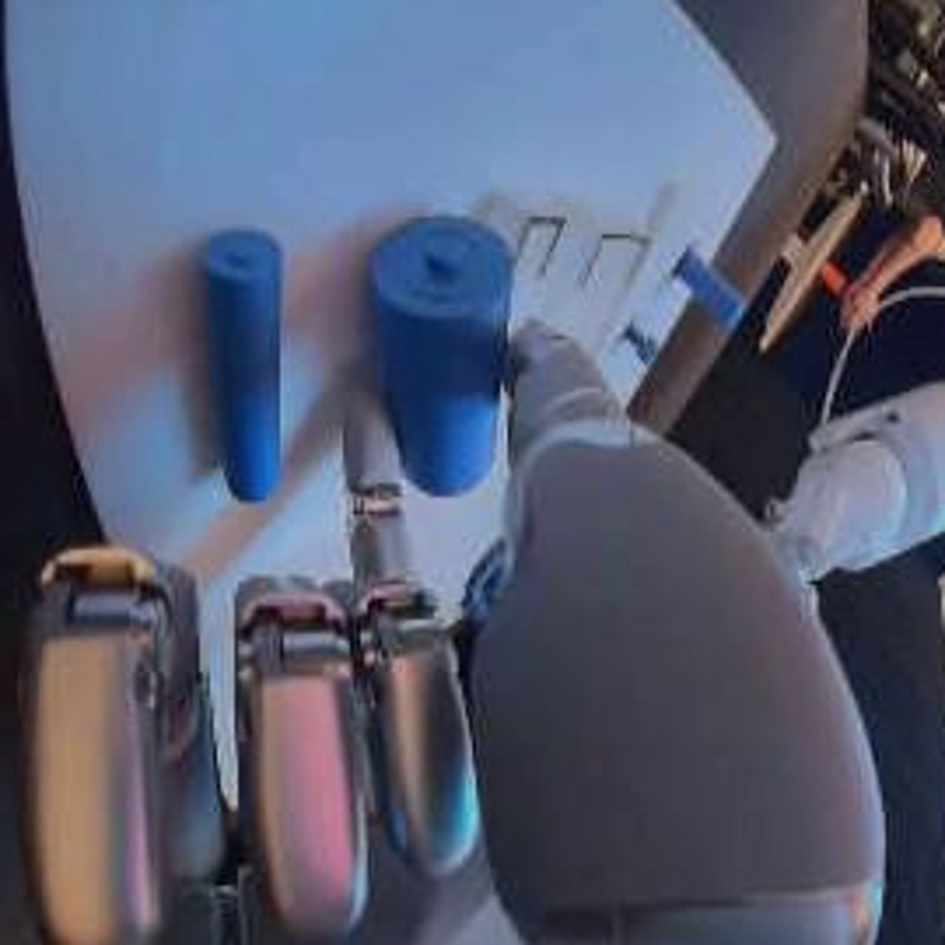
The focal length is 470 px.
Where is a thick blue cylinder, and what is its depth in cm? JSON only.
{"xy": [243, 267], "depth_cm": 7.1}
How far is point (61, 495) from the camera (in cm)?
7.7
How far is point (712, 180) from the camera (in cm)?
22.0
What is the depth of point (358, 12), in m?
0.066
